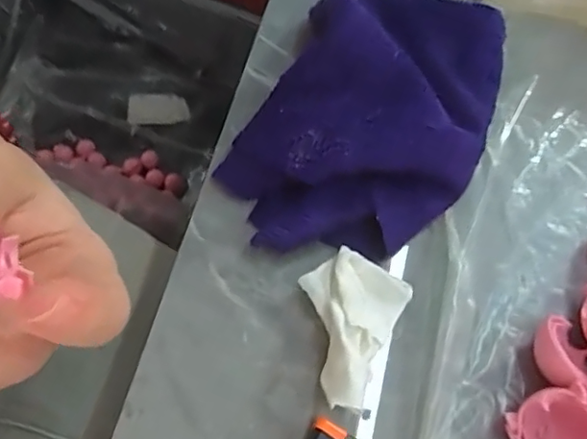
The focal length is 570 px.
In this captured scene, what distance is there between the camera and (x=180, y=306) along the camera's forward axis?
0.216 meters

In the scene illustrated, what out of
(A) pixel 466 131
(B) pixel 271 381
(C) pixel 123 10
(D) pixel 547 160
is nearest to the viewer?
(B) pixel 271 381

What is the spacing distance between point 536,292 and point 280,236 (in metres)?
0.105

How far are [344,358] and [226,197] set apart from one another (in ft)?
0.269

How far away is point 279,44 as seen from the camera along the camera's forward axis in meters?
0.265

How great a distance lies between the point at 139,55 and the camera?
94.1cm

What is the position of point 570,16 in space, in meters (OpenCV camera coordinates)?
(0.134, -0.098, 0.279)

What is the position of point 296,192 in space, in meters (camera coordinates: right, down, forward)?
(0.001, -0.010, 0.221)

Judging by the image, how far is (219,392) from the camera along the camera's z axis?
205 mm

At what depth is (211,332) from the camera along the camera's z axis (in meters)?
0.213

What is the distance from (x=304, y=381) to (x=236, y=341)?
0.094 feet

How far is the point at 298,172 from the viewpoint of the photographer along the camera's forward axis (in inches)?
8.65

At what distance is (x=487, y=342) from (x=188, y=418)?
114mm

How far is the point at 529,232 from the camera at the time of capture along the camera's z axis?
23.9 cm

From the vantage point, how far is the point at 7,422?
33.8cm

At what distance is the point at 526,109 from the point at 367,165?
92 millimetres

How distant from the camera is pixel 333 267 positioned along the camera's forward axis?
0.697ft

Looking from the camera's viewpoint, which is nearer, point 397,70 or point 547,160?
point 397,70

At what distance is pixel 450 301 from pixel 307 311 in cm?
5.3

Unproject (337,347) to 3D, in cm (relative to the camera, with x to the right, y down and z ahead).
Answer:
(1.5, 4.4, 19.9)

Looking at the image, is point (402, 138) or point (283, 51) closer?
point (402, 138)

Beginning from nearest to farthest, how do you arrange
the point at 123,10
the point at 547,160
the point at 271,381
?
the point at 271,381
the point at 547,160
the point at 123,10

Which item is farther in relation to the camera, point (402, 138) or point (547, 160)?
point (547, 160)
